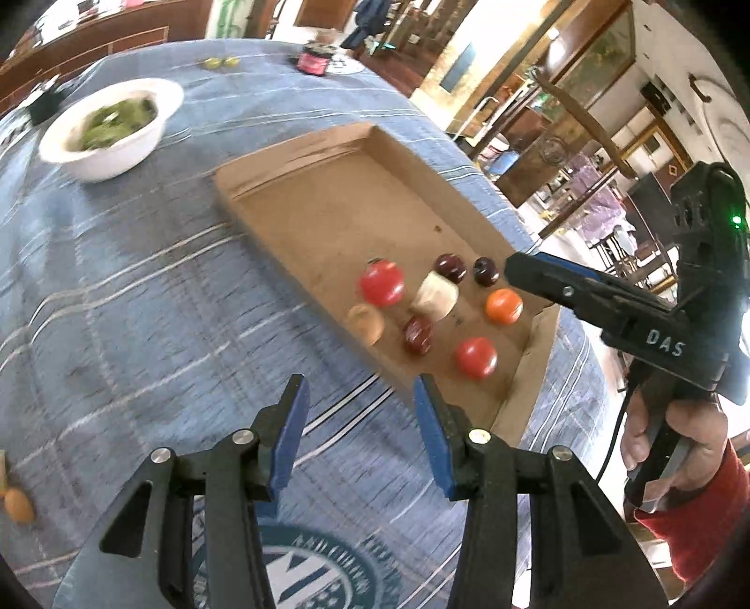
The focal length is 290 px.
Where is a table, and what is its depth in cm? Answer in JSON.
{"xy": [141, 300], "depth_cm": 15.3}
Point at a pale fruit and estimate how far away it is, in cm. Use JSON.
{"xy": [367, 323], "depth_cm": 18.6}
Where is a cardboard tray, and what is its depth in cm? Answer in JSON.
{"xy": [300, 155], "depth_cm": 24.0}
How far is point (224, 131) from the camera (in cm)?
24.5
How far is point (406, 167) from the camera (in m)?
0.299
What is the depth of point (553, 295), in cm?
11.9
